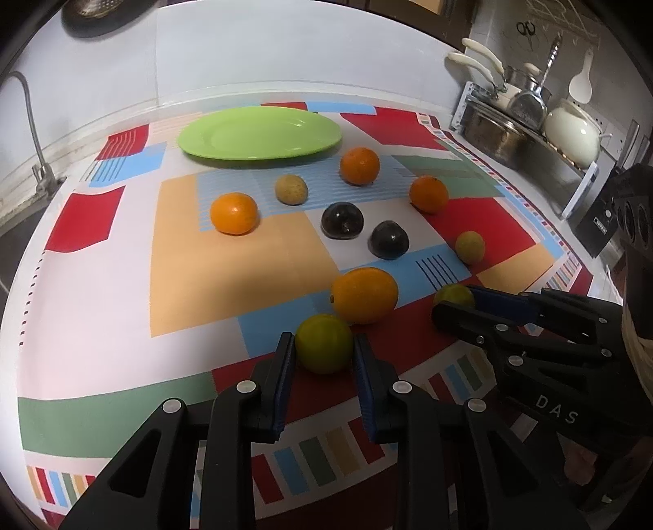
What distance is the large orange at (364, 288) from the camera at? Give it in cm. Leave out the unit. 12.9
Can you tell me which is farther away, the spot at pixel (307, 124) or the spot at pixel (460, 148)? spot at pixel (460, 148)
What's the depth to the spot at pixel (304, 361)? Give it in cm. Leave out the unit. 11.2
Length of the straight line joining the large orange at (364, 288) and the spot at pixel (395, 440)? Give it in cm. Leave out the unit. 7.9
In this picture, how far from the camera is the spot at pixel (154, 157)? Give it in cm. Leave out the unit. 24.8
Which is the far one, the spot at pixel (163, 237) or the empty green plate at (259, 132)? empty green plate at (259, 132)
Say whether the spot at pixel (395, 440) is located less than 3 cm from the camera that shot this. No.
